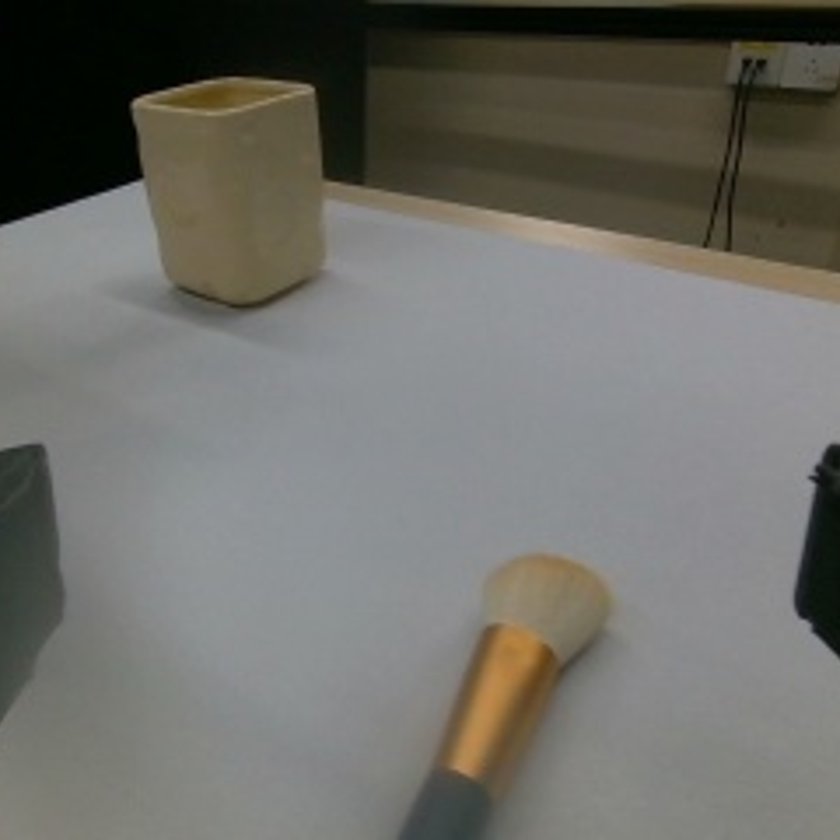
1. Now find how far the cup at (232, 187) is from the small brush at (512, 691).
Estimated: 29.4 cm.
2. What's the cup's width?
The cup: about 9.8 cm.
